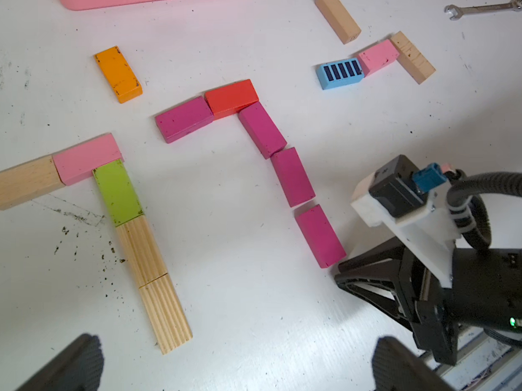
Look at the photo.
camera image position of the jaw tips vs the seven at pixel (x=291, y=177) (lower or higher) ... lower
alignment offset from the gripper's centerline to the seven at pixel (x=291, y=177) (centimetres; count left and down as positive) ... [-5.8, 4.3]
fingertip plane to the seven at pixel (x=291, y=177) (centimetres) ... 22.6
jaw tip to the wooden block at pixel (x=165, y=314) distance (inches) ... 7.2
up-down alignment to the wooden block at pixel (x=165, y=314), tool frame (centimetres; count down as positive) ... 12.3
